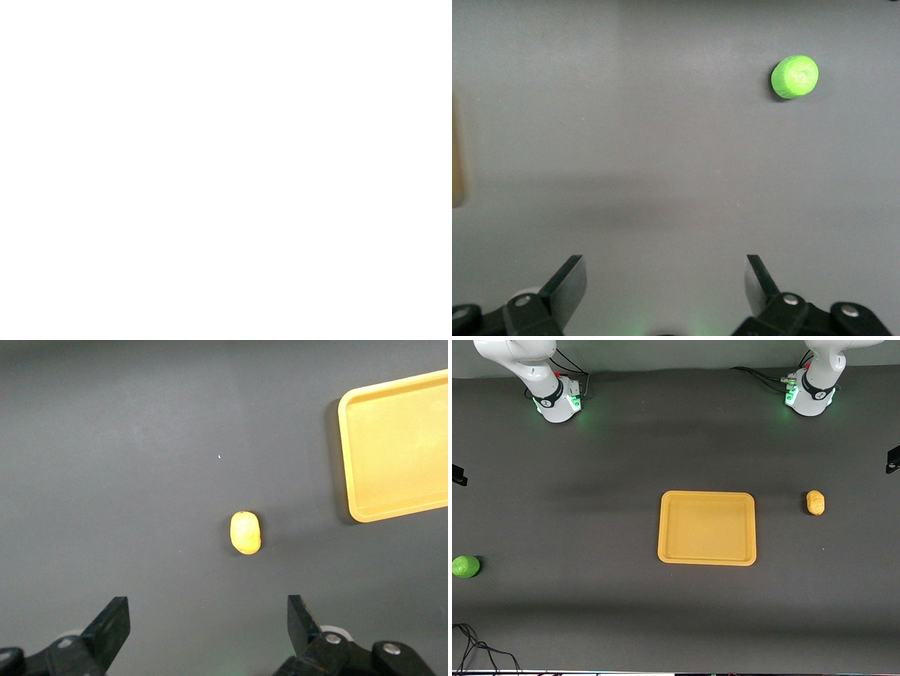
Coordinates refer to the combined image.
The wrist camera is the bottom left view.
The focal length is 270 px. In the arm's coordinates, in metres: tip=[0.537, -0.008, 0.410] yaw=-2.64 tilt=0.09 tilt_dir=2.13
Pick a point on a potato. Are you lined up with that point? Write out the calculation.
Potato: pixel (246, 533)
Spot straight below the gripper: (220, 506)
Offset right in the picture: about 0.050 m
Offset up in the picture: about -0.044 m
Picture right, in the arm's axes = (cos(yaw), sin(yaw)) = (cos(-2.64), sin(-2.64)) = (-0.877, -0.481)
Picture up, in the arm's axes = (-sin(yaw), cos(yaw)) = (0.481, -0.877)
Move = offset right * picture right + offset up * picture up = 0.050 * (-0.877, -0.481) + (-0.044) * (0.481, -0.877) = (-0.065, 0.015) m
New position = tip + move = (0.537, -0.008) + (-0.065, 0.015) = (0.472, 0.007) m
Distance to move = sqrt((-0.065)^2 + 0.015^2) = 0.067 m
Lined up (within 0.02 m)? 0.067 >= 0.02, so no
